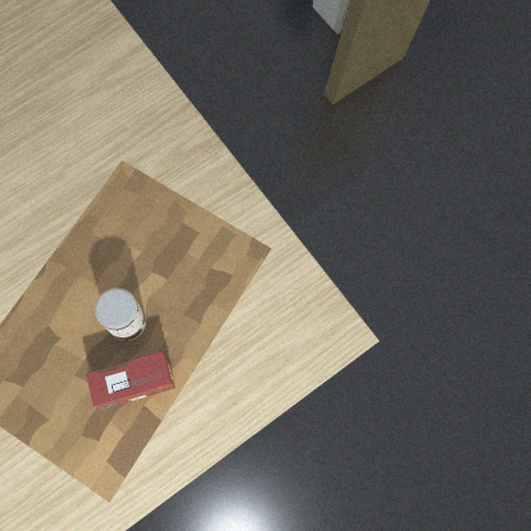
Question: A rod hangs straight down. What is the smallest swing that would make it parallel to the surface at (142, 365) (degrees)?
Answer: 90

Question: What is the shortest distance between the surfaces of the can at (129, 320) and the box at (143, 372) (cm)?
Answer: 4.6

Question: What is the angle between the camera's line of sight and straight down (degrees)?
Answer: 17

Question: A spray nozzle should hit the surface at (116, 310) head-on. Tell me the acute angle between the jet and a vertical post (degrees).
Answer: 0

